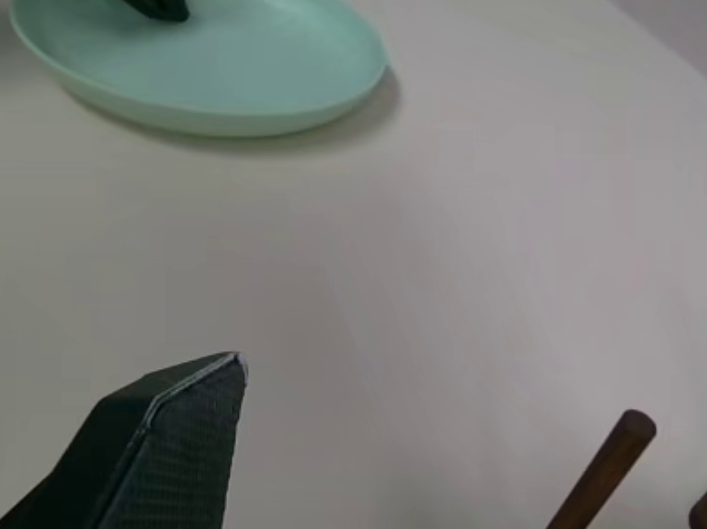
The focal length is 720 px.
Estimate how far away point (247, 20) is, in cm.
44.5
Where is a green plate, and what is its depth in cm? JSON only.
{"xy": [243, 44], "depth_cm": 42.2}
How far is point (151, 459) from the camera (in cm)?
7.0
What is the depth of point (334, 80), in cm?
41.9
